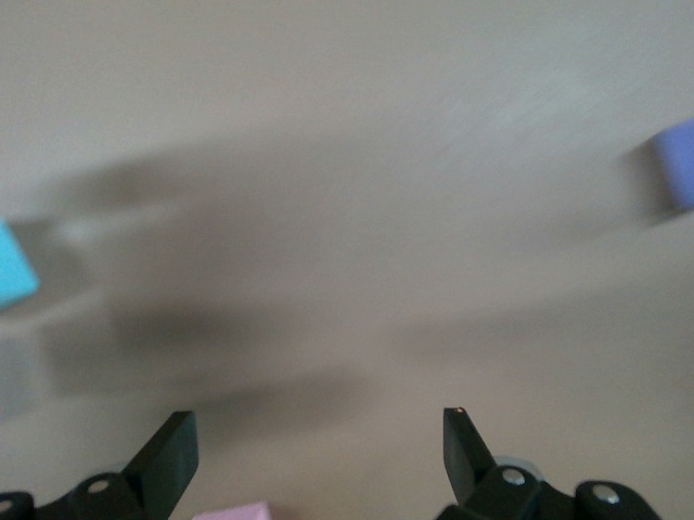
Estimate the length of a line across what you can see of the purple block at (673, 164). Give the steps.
True size ~ 5.4 cm
Edges: (673, 127), (673, 200)
Size in pixels = 200 - 127 = 73 px
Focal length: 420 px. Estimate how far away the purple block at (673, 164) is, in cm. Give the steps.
Distance from the camera = focal length * true size / size in pixels = 420 * 5.4 / 73 = 31.1 cm
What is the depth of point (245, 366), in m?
0.33
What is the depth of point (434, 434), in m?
0.34
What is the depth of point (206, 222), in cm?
32.1
